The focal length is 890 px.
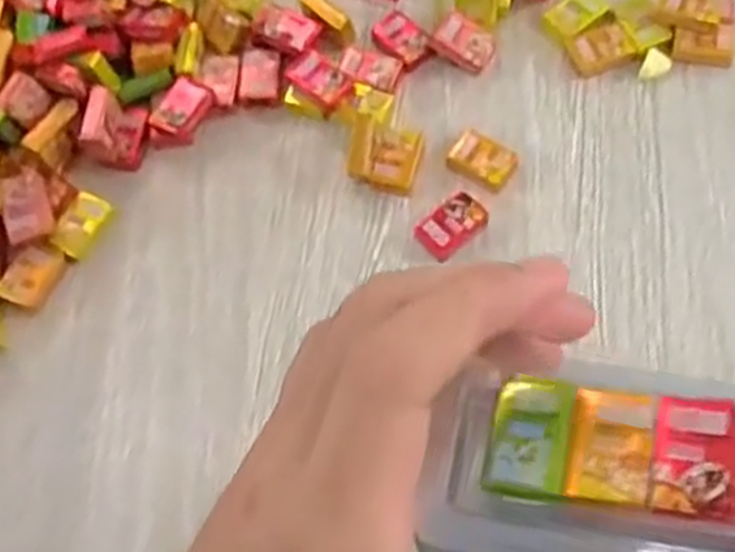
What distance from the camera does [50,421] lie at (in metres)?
0.34

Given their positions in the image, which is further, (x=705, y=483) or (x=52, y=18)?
(x=52, y=18)

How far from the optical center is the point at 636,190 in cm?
35.6

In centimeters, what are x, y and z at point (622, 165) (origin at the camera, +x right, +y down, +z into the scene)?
(10.5, -4.5, 36.1)

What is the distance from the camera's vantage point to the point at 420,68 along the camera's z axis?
0.39 m

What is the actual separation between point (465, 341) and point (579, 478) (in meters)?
0.04

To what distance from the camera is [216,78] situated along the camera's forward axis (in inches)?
15.22

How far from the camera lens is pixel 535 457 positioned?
0.19 metres

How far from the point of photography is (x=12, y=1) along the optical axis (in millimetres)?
378

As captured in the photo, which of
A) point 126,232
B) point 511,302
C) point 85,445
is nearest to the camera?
point 511,302

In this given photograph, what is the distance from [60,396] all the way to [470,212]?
17.3 cm

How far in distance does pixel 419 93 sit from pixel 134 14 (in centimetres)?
12.5

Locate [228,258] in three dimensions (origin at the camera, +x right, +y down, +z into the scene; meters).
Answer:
(-0.056, -0.007, 0.360)

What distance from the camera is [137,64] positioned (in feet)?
1.24

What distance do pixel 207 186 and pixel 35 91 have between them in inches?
3.05

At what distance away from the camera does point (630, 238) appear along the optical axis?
34.7cm

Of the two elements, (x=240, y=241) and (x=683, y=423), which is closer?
(x=683, y=423)

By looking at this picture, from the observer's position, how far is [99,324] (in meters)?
0.35

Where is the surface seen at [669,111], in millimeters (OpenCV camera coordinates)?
(127, -69, 368)

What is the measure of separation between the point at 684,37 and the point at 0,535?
33.5 centimetres

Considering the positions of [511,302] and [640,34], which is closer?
[511,302]

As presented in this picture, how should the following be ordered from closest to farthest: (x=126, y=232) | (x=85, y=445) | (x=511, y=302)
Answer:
(x=511, y=302) < (x=85, y=445) < (x=126, y=232)
